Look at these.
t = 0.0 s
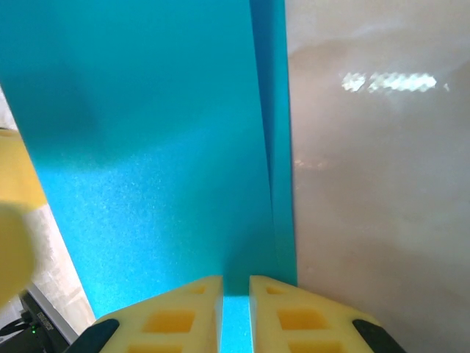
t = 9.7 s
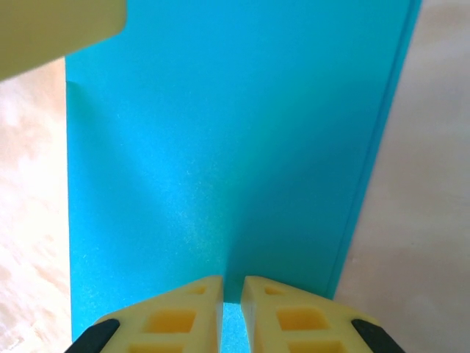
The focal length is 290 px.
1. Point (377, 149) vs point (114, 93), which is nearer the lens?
point (377, 149)
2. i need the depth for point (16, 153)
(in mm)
123
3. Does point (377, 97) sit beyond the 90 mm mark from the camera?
No.
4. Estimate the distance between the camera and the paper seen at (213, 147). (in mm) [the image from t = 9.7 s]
81
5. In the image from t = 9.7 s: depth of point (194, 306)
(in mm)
70
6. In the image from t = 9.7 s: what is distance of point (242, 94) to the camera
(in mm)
73
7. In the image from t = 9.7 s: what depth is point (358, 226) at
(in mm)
70
